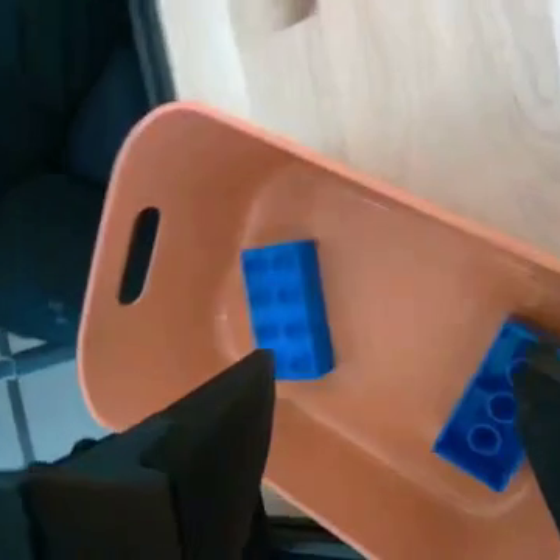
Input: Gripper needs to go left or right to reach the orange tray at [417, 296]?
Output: right
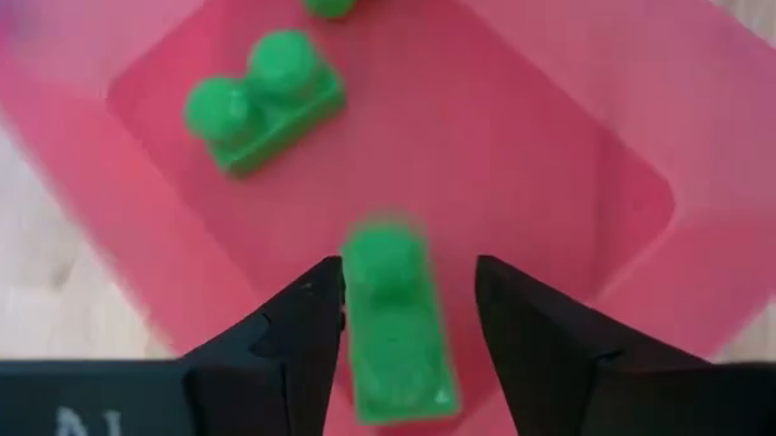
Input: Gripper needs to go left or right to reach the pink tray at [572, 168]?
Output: right
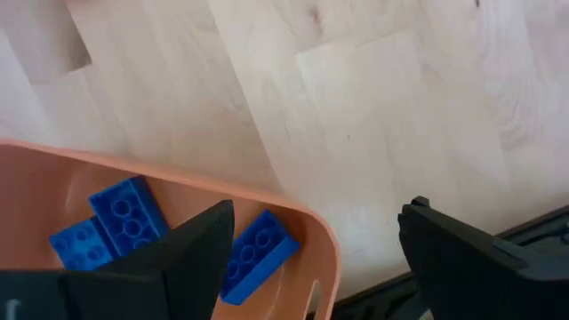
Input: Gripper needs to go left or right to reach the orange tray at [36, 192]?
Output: left
